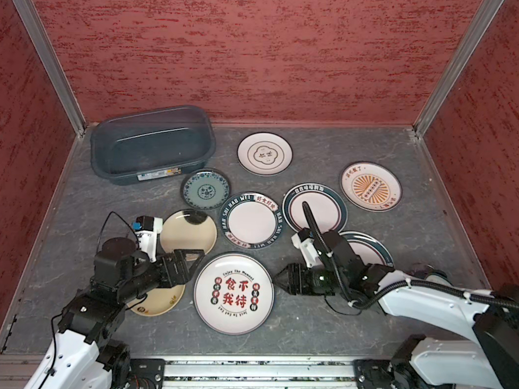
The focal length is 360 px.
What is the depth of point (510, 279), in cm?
87.5
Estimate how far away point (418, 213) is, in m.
1.035
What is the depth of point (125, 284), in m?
0.622
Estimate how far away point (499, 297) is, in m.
0.479
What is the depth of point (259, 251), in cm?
94.6
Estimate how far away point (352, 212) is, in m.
1.024
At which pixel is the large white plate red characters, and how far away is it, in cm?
(233, 293), 86.8 cm
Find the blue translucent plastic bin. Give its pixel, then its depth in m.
(125, 148), 1.184 m
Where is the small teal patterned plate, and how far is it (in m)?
(205, 188), 1.075 m
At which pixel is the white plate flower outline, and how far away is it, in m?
(265, 153), 1.162 m
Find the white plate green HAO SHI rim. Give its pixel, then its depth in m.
(248, 220), 1.004 m
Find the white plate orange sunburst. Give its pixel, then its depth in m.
(372, 186), 1.084 m
